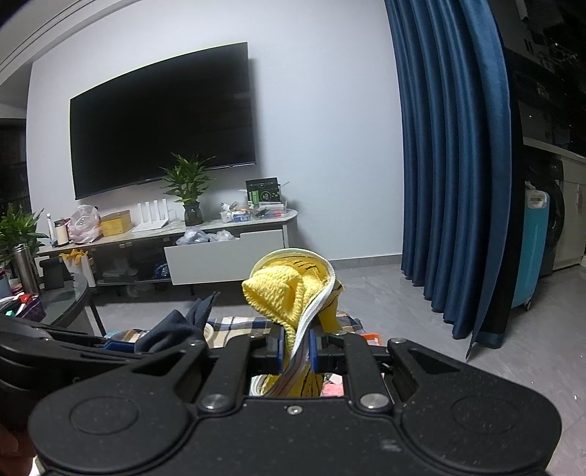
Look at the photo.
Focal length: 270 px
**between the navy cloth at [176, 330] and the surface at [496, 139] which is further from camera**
surface at [496, 139]

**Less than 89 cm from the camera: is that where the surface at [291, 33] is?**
No

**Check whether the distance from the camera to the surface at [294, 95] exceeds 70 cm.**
Yes

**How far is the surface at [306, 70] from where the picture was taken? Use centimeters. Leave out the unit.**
140

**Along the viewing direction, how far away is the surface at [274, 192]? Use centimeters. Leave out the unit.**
155

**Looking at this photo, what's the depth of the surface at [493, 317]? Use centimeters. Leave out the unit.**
81

